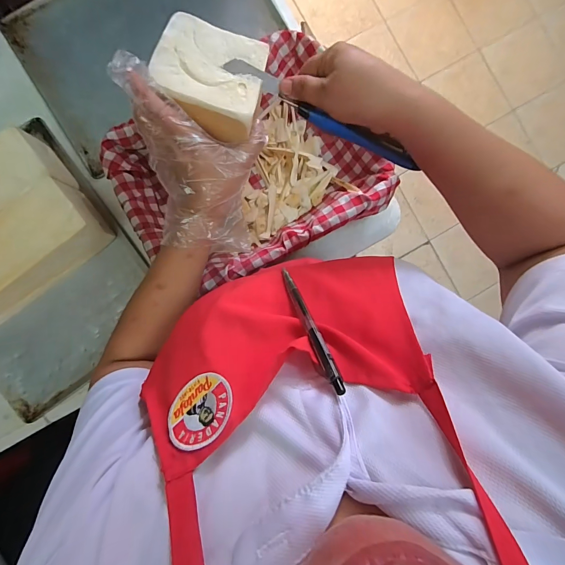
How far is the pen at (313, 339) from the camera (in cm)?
25.7
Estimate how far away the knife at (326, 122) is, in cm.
32.9
